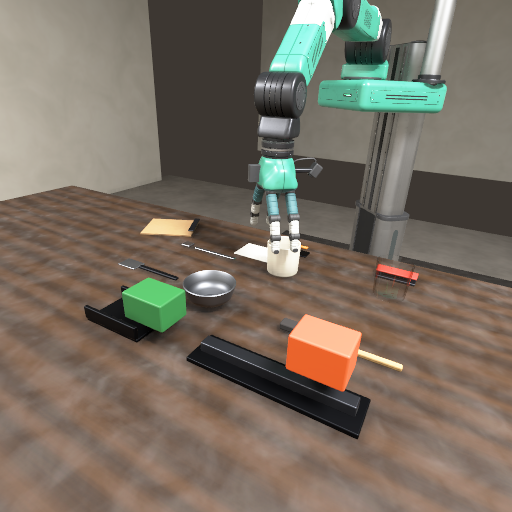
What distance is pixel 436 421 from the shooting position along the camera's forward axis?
41.7cm

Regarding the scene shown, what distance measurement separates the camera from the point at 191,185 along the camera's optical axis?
450.4 cm

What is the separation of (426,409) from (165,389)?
0.323m

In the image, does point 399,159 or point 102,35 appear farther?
point 102,35

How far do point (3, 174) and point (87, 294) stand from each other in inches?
121.91

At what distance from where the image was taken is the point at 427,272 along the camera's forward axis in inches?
30.16

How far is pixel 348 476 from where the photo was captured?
354mm

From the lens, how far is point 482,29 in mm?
4887

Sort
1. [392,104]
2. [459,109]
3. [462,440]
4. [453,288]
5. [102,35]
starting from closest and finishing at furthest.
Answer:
[462,440] < [453,288] < [392,104] < [102,35] < [459,109]

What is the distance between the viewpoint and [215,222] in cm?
100.0

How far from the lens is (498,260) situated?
276.6 centimetres

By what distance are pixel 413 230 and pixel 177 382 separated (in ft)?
10.757

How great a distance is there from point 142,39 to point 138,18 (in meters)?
0.192

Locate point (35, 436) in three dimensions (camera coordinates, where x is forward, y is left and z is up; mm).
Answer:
(381, 237, -194)

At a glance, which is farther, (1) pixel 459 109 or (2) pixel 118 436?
(1) pixel 459 109

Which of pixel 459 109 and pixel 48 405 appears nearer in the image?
pixel 48 405

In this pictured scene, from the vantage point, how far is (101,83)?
11.801 ft

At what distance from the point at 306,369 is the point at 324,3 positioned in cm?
62.6

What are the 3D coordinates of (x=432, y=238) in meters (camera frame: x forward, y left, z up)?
(3.140, -1.564, 0.155)

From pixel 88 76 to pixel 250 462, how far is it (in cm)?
401.3

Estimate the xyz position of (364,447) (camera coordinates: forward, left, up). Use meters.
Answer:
(0.383, -0.117, -0.207)

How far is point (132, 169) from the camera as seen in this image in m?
4.207

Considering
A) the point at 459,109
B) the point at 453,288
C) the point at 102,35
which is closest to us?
the point at 453,288
